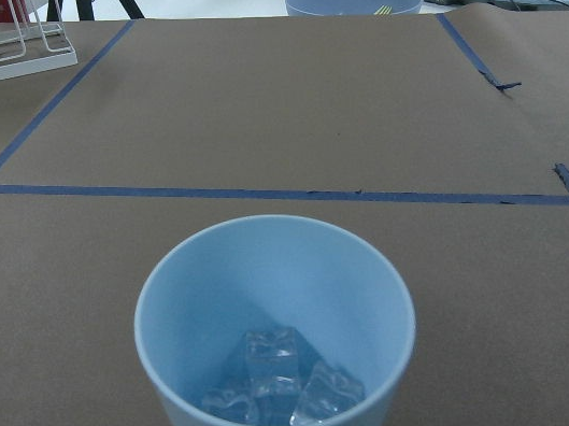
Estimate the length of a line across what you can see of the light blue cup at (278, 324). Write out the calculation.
Physical size ≈ 7.6 cm
Edge pixels: (134, 324), (414, 324)
Size in the image = 414 - 134 = 280 px
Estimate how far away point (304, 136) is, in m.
0.392
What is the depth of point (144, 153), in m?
0.383
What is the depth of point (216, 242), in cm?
17.2
